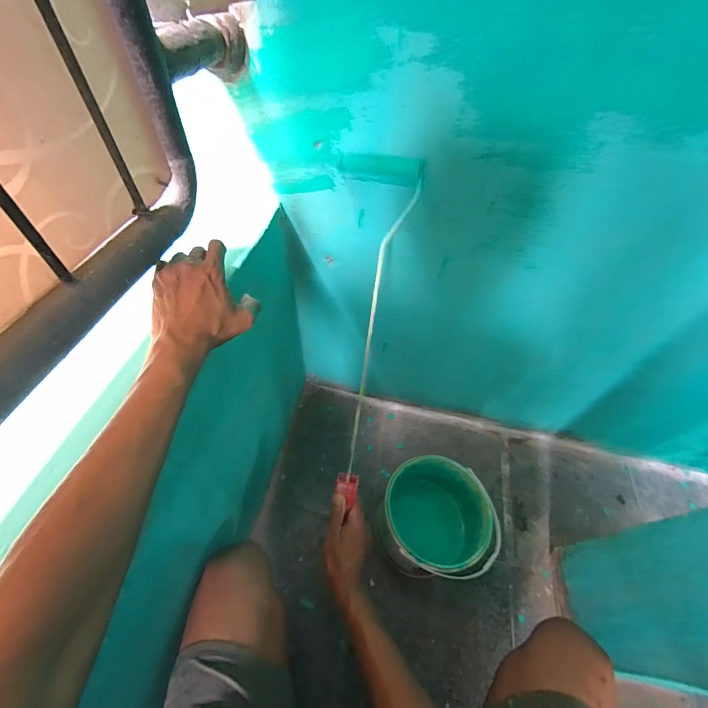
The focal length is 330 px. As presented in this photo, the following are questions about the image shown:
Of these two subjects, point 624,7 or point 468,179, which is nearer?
point 624,7

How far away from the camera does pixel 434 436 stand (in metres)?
0.86

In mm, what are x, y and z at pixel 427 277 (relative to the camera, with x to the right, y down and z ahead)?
(129, -134, 583)

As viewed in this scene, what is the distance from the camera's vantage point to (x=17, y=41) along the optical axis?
0.21m

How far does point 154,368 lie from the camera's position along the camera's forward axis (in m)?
0.29

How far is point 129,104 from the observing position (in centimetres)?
28.4

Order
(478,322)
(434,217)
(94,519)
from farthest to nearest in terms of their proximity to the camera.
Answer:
(478,322) > (434,217) > (94,519)

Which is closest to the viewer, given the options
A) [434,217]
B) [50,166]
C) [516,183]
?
[50,166]

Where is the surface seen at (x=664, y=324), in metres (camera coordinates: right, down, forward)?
(0.520, -0.050, 0.556)

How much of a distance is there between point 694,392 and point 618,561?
0.39 metres

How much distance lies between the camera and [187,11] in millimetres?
334

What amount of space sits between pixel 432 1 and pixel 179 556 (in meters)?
0.69

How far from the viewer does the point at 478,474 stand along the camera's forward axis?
801 millimetres

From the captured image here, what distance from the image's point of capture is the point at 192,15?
339 mm

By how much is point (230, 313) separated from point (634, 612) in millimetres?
712

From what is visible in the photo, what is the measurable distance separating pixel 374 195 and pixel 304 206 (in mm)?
116

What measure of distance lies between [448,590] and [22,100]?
0.88m

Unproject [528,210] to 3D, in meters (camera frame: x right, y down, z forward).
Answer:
(0.239, -0.196, 0.457)

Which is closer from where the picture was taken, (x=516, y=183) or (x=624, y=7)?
(x=624, y=7)

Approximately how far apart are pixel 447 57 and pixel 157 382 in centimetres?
44.5

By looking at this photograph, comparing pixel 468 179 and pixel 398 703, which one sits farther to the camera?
pixel 468 179

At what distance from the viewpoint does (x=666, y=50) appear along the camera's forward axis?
33.2 cm

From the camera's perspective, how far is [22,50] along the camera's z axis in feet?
0.70
